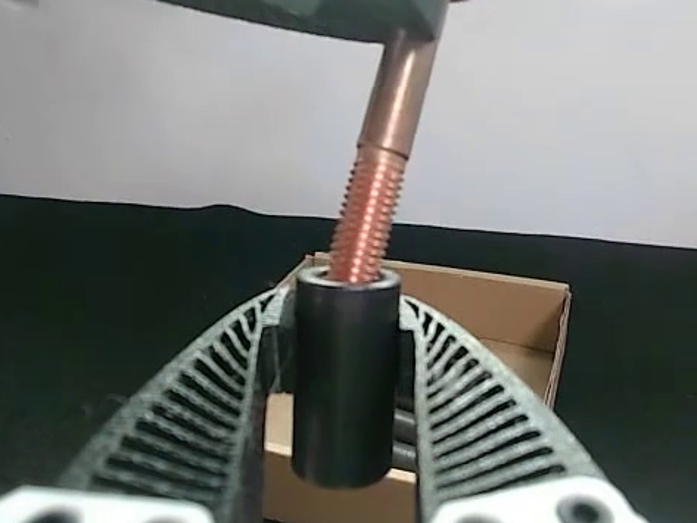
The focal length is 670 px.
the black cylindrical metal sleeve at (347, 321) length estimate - 38 mm
